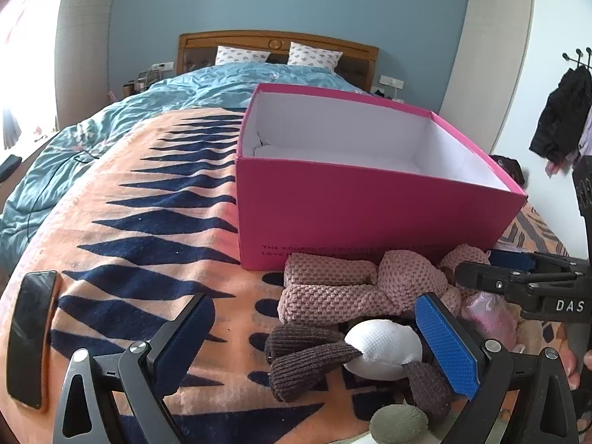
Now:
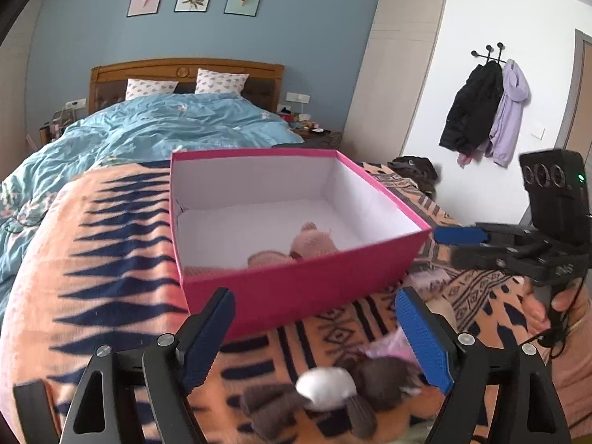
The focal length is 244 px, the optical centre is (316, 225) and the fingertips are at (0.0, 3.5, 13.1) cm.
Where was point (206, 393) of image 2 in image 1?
[229, 323]
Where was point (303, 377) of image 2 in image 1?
[359, 325]
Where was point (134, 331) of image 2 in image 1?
[173, 240]
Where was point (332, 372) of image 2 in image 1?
[397, 326]
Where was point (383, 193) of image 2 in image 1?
[477, 155]
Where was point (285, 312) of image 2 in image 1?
[356, 246]
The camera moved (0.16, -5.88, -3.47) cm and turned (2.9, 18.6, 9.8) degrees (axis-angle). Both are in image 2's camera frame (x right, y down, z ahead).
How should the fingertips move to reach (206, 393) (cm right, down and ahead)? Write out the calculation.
Match in image 1: (229, 323)
Lens distortion: too large to triangulate
Depth ≈ 16.4 cm
Right of the camera ≈ -9.9 cm
Down from the camera ≈ 15.1 cm
Offset = (right, down, depth) − fingertips = (-9.9, 15.1, 16.4) − (0.0, 3.5, 13.1) = (-9.9, 11.6, 3.3) cm
Is that point where the fingertips would close? no
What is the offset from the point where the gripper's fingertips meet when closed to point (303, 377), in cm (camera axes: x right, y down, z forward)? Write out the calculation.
Match in image 1: (359, 325)
Lens distortion: too large to triangulate
Depth ≈ 17.3 cm
Right of the camera ≈ -1.0 cm
Down from the camera ≈ 12.6 cm
Offset = (right, down, depth) − fingertips = (-1.0, 12.6, 17.3) − (0.0, 3.5, 13.1) = (-1.0, 9.1, 4.2) cm
Is that point where the fingertips would close? no
